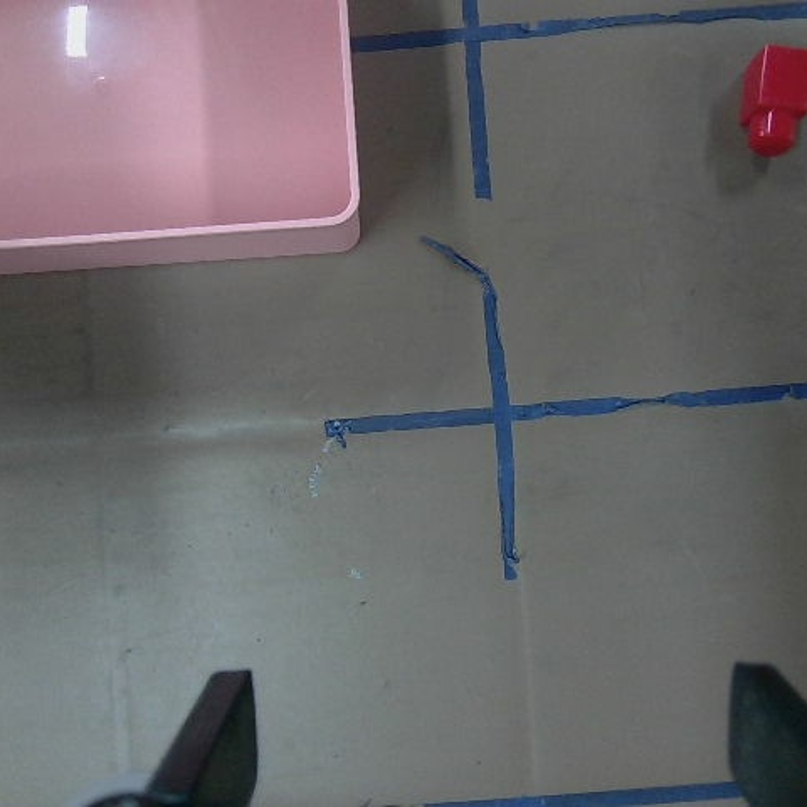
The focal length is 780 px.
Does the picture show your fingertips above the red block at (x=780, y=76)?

no

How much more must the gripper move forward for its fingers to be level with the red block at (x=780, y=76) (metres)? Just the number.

0.320

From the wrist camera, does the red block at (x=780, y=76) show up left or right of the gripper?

right

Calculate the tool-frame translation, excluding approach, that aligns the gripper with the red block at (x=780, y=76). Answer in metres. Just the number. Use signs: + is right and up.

0.191, 0.214

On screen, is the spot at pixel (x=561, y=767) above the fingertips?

no

